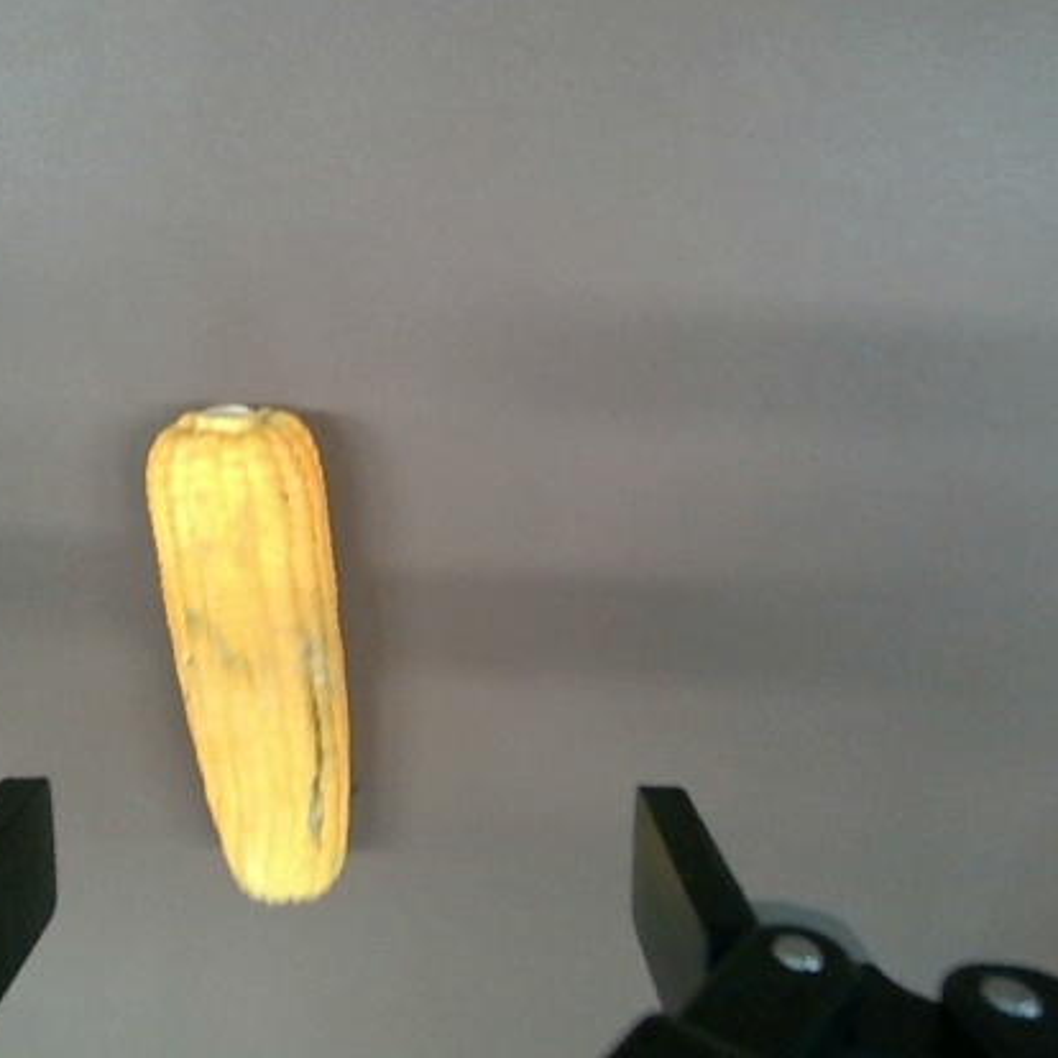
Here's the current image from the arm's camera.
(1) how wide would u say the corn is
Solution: 4.7cm
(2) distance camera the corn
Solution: 26.2cm
